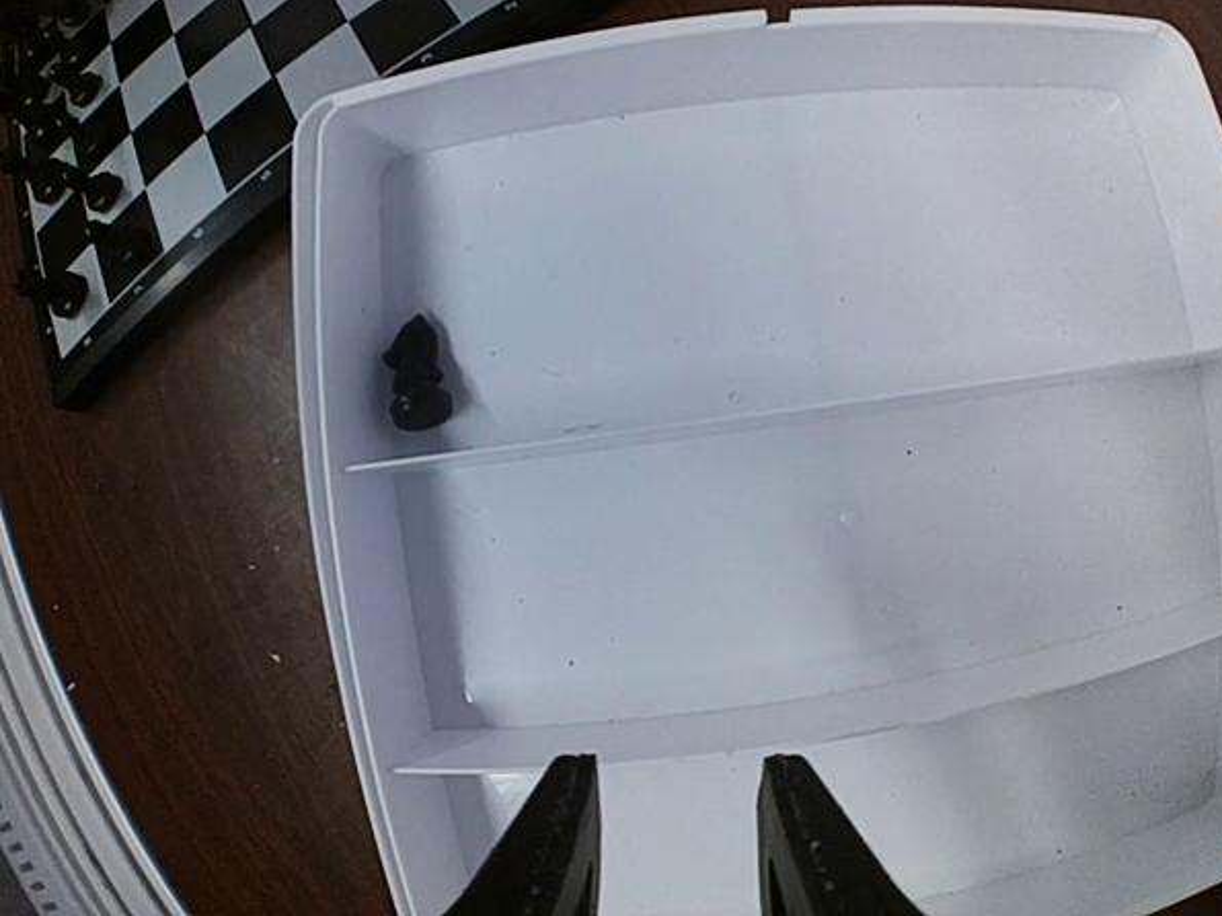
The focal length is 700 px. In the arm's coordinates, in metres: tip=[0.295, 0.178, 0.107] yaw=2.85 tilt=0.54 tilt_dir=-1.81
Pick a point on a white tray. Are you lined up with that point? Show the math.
White tray: pixel (822, 547)
Spot straight below the gripper: (688, 657)
Gap right in the picture ~ 0.037 m
Gap up in the picture ~ 0.030 m
Picture right, in the arm's axes = (cos(yaw), sin(yaw)) = (cos(2.85), sin(2.85)) = (-0.958, 0.287)
Picture up, in the arm's axes = (-sin(yaw), cos(yaw)) = (-0.287, -0.958)
Move = gap right * picture right + gap up * picture up = 0.037 * (-0.958, 0.287) + 0.030 * (-0.287, -0.958) = (-0.044, -0.018) m
Target = tip + move = (0.295, 0.178) + (-0.044, -0.018) = (0.251, 0.160) m
Length of the move = sqrt((-0.044)**2 + (-0.018)**2) = 0.048 m
Lined up (within 0.02 m)? 0.048 >= 0.02, so no
